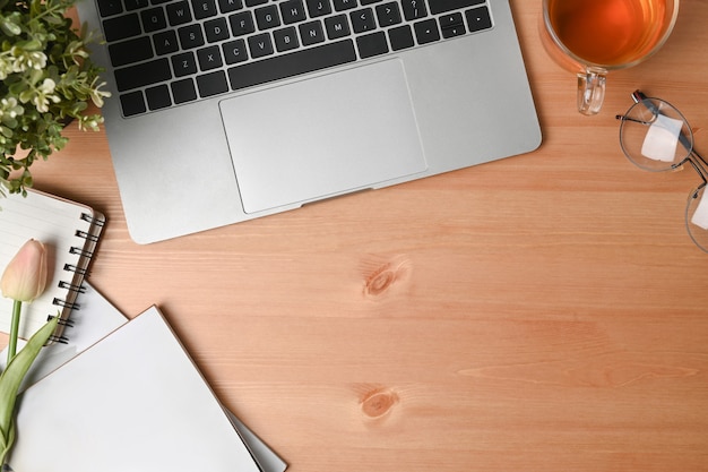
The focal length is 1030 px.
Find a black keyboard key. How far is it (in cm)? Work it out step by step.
Location: (292, 65)
Opposite edges: (229, 79), (354, 50)
Span in the image = √((354 − 229)² + (79 − 50)²) = 128 px
Physical span ≈ 9.2 cm
Depth = focal length × physical span ÷ span in the image = 1030 × 9.2 ÷ 128 = 74.0 cm
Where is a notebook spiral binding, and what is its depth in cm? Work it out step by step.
Location: (77, 272)
Opposite edges: (57, 342), (92, 216)
Span in the image = √((92 − 57)² + (342 − 216)²) = 131 px
Physical span ≈ 9.5 cm
Depth = focal length × physical span ÷ span in the image = 1030 × 9.5 ÷ 131 = 74.7 cm
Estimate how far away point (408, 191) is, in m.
0.756
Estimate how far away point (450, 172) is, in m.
0.757
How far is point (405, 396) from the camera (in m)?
0.752
